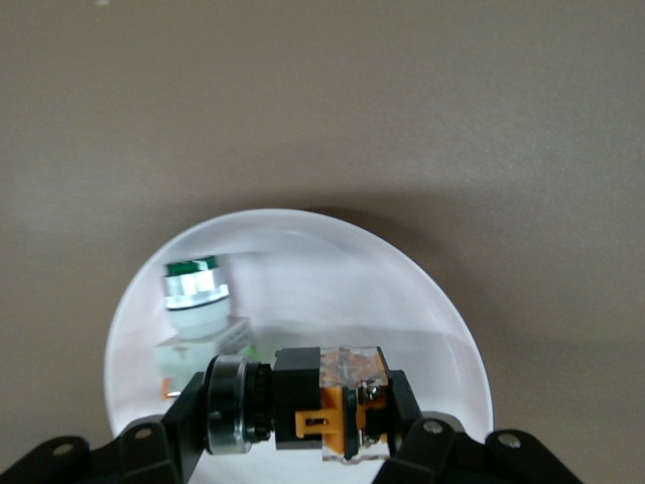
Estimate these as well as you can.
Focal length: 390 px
- Estimate the distance between the camera and pixel x=219, y=24. Reply in plain English.
- About 7.4 inches.
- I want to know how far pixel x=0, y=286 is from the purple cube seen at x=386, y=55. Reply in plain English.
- I can't answer that: there isn't a purple cube in the photo.
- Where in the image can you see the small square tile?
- I don't see any small square tile in this image.
